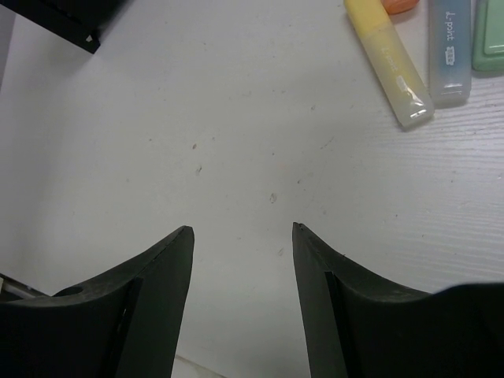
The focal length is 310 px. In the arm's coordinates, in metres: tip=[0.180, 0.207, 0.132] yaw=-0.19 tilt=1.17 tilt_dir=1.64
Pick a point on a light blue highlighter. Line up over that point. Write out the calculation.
Light blue highlighter: at (449, 15)
Where the gripper would land: (322, 242)
Offset right in the picture ~ 0.104 m
Offset up in the picture ~ 0.143 m
Picture right, in the arm's axes = (cos(yaw), sin(yaw)) = (cos(-0.19), sin(-0.19)) = (0.982, -0.189)
Picture up, in the arm's axes = (-sin(yaw), cos(yaw)) = (0.189, 0.982)
Move = offset right * picture right + offset up * picture up = 0.104 * (0.982, -0.189) + 0.143 * (0.189, 0.982) = (0.129, 0.121) m
New position = tip + move = (0.180, 0.207) + (0.129, 0.121) = (0.309, 0.328) m
Length of the move = sqrt(0.129**2 + 0.121**2) = 0.177 m
Lined up before the move (within 0.02 m)? 0.177 >= 0.02, so no
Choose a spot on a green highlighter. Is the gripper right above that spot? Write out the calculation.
Green highlighter: at (489, 29)
Where the gripper would land: (322, 242)
Offset right in the picture ~ 0.122 m
Offset up in the picture ~ 0.123 m
Picture right, in the arm's axes = (cos(yaw), sin(yaw)) = (cos(-0.19), sin(-0.19)) = (0.982, -0.189)
Picture up, in the arm's axes = (-sin(yaw), cos(yaw)) = (0.189, 0.982)
Move = offset right * picture right + offset up * picture up = 0.122 * (0.982, -0.189) + 0.123 * (0.189, 0.982) = (0.143, 0.098) m
New position = tip + move = (0.180, 0.207) + (0.143, 0.098) = (0.323, 0.305) m
Length of the move = sqrt(0.143**2 + 0.098**2) = 0.173 m
Lined up (within 0.02 m)? 0.173 >= 0.02, so no
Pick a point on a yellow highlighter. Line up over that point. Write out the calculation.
Yellow highlighter: at (405, 90)
Where the gripper would land: (322, 242)
Offset right in the picture ~ 0.071 m
Offset up in the picture ~ 0.100 m
Picture right, in the arm's axes = (cos(yaw), sin(yaw)) = (cos(-0.19), sin(-0.19)) = (0.982, -0.189)
Picture up, in the arm's axes = (-sin(yaw), cos(yaw)) = (0.189, 0.982)
Move = offset right * picture right + offset up * picture up = 0.071 * (0.982, -0.189) + 0.100 * (0.189, 0.982) = (0.089, 0.085) m
New position = tip + move = (0.180, 0.207) + (0.089, 0.085) = (0.269, 0.292) m
Length of the move = sqrt(0.089**2 + 0.085**2) = 0.123 m
Lined up before the move (within 0.02 m)? 0.123 >= 0.02, so no
